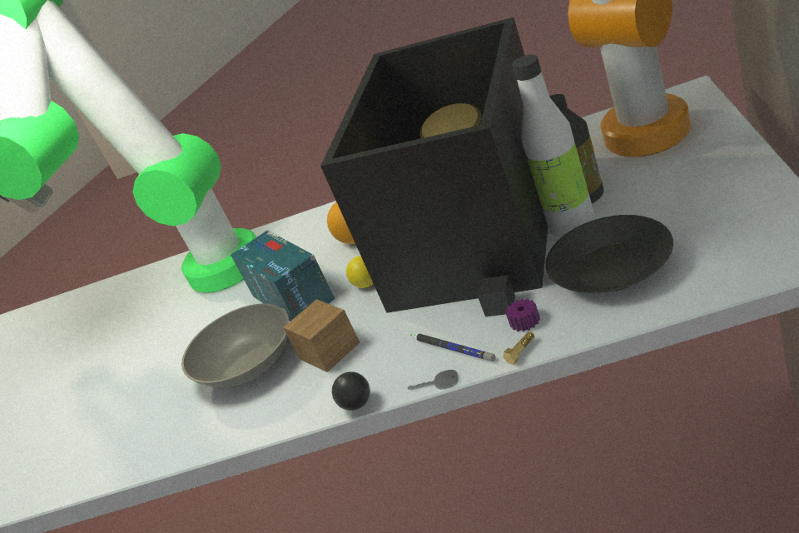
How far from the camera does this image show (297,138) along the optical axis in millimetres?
3524

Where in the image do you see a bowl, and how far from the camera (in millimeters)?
(236, 346), 1206 millimeters

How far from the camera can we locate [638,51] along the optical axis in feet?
3.894

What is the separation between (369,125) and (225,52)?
361.7 centimetres

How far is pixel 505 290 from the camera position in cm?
106.2

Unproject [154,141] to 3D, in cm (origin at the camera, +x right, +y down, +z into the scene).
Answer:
(-33.3, -17.0, 125.6)

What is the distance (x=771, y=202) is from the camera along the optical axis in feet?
3.525

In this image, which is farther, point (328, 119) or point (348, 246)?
point (328, 119)

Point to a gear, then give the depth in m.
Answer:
(523,315), 1.032 m

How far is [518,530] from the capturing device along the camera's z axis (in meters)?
1.697

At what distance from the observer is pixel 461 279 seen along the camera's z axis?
1107 millimetres

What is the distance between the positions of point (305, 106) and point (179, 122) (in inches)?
27.71

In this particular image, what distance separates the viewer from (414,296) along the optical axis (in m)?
1.137

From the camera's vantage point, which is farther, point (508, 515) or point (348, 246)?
point (508, 515)

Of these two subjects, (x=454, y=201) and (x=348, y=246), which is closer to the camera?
(x=454, y=201)

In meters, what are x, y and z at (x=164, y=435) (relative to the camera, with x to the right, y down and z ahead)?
(-0.283, 0.204, 1.114)

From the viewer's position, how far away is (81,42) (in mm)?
1205

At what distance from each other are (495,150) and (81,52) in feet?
1.894

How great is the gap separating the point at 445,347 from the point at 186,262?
1.650ft
